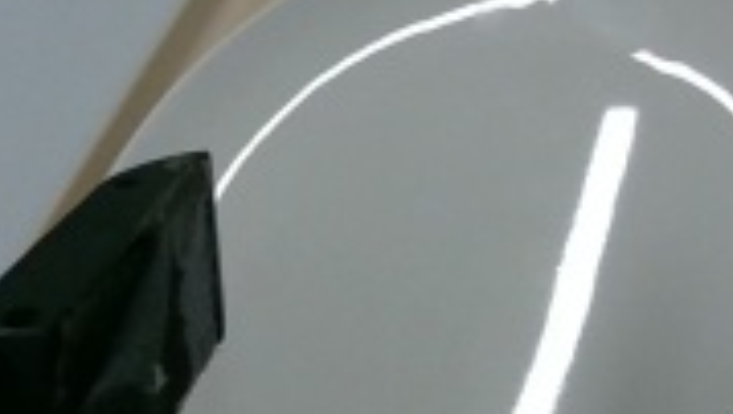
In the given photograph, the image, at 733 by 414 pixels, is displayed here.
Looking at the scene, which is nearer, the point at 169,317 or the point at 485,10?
the point at 169,317

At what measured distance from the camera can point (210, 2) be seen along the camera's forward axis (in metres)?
0.294

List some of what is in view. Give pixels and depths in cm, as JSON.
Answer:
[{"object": "plate", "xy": [558, 268], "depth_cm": 20.2}]

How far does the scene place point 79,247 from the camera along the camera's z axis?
3.21 inches

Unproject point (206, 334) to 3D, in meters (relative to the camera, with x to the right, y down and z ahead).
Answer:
(-0.017, 0.013, 0.099)

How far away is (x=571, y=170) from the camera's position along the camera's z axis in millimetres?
215

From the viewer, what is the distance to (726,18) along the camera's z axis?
22.0 centimetres

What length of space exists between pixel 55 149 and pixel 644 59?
18.1 cm

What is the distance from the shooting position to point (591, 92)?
22.6 centimetres

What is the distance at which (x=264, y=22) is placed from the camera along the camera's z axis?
26.9 cm

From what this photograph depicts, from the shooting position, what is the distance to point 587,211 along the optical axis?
0.207 m

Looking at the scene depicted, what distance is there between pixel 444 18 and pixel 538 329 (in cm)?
10.5

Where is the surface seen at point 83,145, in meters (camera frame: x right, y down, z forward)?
(-0.086, -0.019, 0.284)

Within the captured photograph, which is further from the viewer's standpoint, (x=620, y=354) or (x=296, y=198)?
(x=296, y=198)

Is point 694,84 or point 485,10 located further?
point 485,10

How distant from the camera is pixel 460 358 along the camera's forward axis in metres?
0.199

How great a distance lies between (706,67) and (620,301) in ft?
0.224

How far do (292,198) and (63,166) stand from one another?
0.083m
